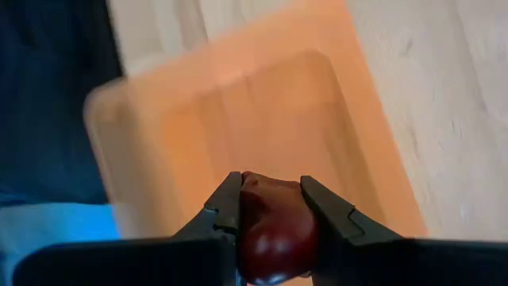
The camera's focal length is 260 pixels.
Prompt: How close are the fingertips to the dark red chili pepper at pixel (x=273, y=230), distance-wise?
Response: 40 mm, roughly.

